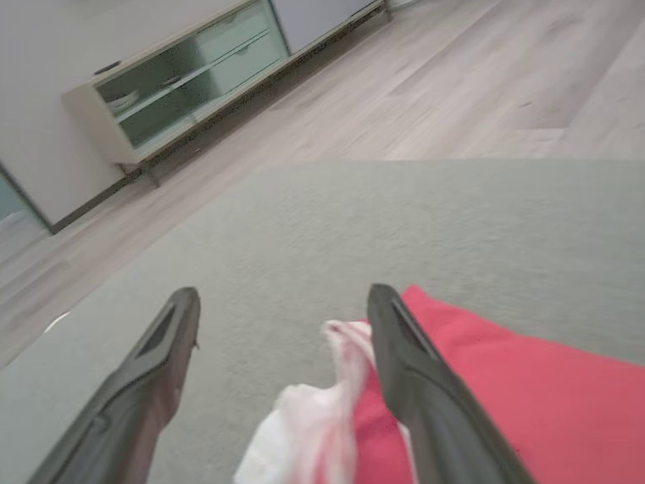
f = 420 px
real distance the surface at (43,30) to the surface at (113,108): 40.8 cm
the surface at (542,329) depth from viewpoint: 19.4 cm
shallower of the surface at (113,108) and the surface at (258,392): The surface at (258,392)
lens-to-surface at (577,120) distance: 107.0 cm
